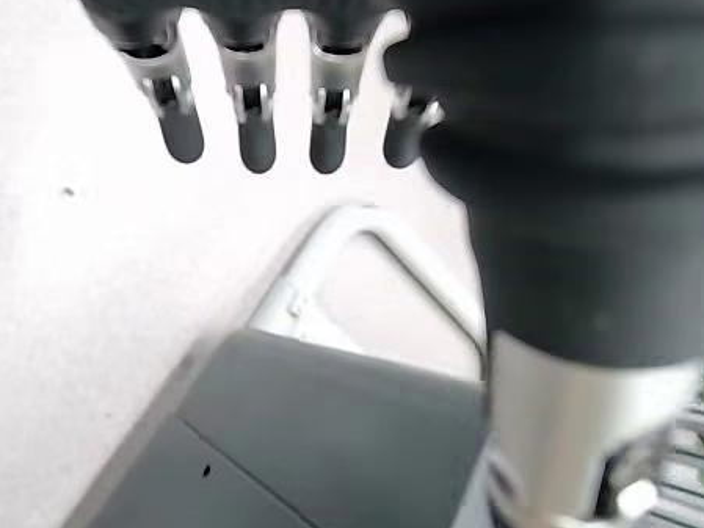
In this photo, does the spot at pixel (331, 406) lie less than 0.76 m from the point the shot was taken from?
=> yes
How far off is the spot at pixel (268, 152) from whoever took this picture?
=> 0.196 m
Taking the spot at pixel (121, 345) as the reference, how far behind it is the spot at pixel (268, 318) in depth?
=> 0.125 m
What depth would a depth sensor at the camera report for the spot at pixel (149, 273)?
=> 0.605 m
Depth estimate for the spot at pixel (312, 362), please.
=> 0.442 m
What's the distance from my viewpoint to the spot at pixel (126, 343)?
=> 0.580 m
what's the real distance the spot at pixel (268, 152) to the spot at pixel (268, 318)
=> 0.526 m
